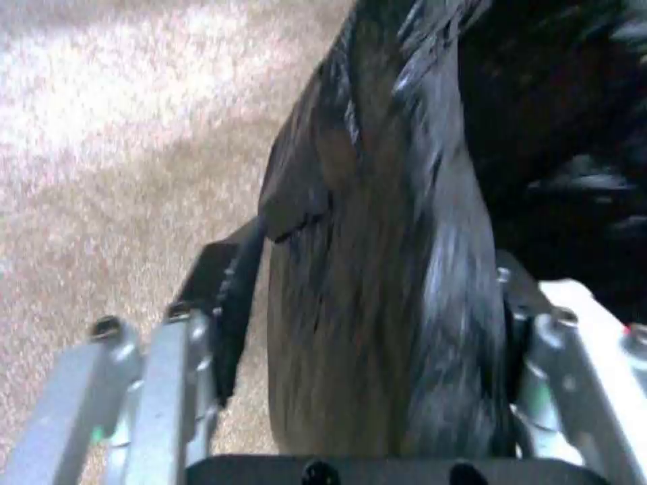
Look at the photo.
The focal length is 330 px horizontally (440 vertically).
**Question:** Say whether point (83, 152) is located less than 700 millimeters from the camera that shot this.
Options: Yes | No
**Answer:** Yes

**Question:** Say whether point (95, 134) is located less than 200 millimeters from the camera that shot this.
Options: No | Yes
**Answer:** No

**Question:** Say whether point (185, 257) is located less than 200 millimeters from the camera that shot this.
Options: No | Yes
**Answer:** No

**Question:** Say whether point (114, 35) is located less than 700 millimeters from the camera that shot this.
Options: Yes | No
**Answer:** Yes

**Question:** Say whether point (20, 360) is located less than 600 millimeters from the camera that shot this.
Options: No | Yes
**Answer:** Yes

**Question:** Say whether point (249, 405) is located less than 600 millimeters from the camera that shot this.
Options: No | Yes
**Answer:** Yes

